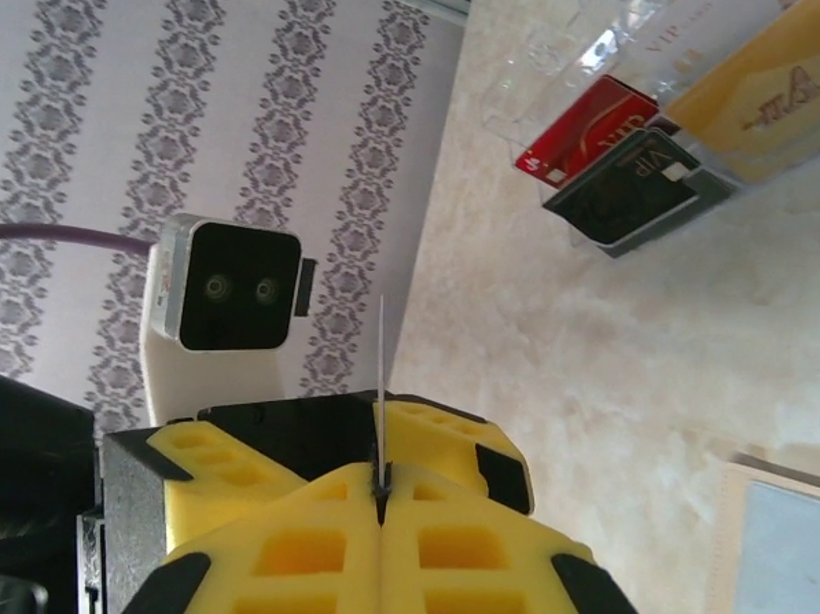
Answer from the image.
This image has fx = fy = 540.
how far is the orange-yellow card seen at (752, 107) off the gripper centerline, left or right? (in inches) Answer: 6.5 to the right
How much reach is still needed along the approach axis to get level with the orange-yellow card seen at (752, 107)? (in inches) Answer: 7.1
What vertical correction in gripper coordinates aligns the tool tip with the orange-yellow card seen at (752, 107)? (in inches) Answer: 1.7 up
